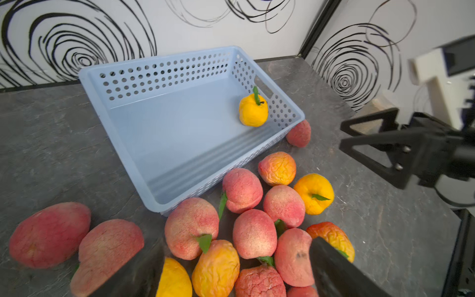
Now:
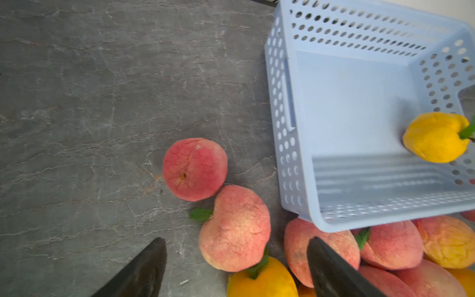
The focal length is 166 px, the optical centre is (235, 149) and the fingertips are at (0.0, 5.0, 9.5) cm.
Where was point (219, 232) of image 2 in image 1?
[81, 267]
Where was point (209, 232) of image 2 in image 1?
[75, 274]
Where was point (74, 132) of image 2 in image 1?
out of view
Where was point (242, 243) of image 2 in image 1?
[104, 262]
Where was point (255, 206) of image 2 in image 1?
[115, 228]
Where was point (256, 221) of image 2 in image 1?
[115, 238]
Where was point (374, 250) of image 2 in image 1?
[232, 201]
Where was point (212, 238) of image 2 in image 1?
[77, 276]
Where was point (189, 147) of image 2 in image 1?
[32, 219]
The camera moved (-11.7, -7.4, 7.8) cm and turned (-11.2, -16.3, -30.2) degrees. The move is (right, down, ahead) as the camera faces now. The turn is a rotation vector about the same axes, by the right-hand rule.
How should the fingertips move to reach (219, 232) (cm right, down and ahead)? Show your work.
Match in image 1: (81, 267)
Lens distortion: small
Without the rotation = (81, 267) rotated by (11.2, 16.3, 30.2) degrees = (137, 150)
Shift in x = 137 - 219 = -82 px
Pixels from centre = 137 - 235 = -98 px
Depth = (focal length · move right - pixels from centre · move ahead) / shift = (166 · (-11.7) - (-98) · 7.8) / (-82) = (-1942.2 - (-764.4)) / (-82) = -1177.8 / (-82) = 14.4 cm
Right of the camera ≈ -1.5 cm
Down from the camera ≈ 6.7 cm
From the fingertips = (right, down, depth) - fingertips = (-1.5, 6.7, 14.4) - (0.0, 5.0, 9.5) = (-1.5, 1.7, 4.9) cm
Would the fingertips close on that exact spot? no
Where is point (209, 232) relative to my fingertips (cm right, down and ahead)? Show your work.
Match in image 1: (75, 274)
Lens distortion: small
Without the rotation = (75, 274) rotated by (11.2, 16.3, 30.2) degrees = (132, 152)
Shift in y = 152 - 232 = -80 px
Pixels from centre = 152 - 149 = 3 px
Depth = (focal length · move down - pixels from centre · move ahead) / shift = (166 · (-7.4) - 3 · 7.8) / (-80) = (-1228.4 - 23.4) / (-80) = -1251.8 / (-80) = 15.6 cm
Right of the camera ≈ -2.5 cm
Down from the camera ≈ 7.3 cm
From the fingertips = (right, down, depth) - fingertips = (-2.5, 7.3, 15.6) - (0.0, 5.0, 9.5) = (-2.5, 2.3, 6.1) cm
Would the fingertips close on that exact spot? no
